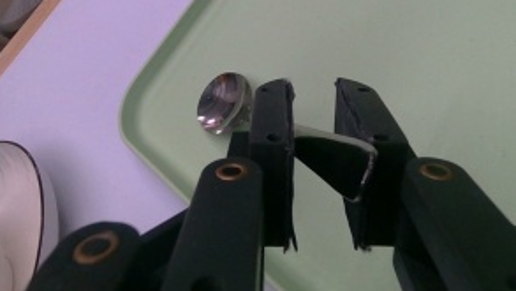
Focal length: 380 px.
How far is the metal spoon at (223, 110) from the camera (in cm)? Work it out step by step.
Actual size ≈ 3.5 cm
Edges: (220, 135), (229, 72)
Apparent size = √((229 − 220)² + (135 − 72)²) = 64 px
Depth = focal length × actual size ÷ apparent size = 380 × 3.5 ÷ 64 = 20.8 cm
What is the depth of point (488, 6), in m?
0.177
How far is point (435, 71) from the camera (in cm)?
17.4
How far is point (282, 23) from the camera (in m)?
0.230
